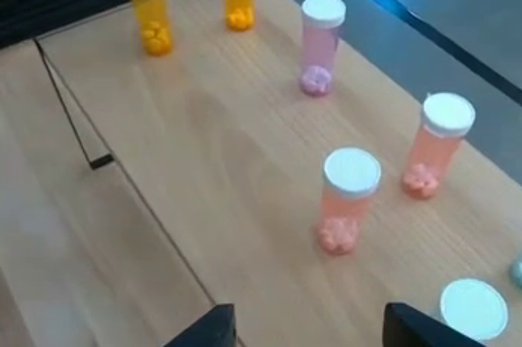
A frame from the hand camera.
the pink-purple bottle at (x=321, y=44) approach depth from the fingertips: 23.9 cm.
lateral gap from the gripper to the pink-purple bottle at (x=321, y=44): 2.1 cm to the right.
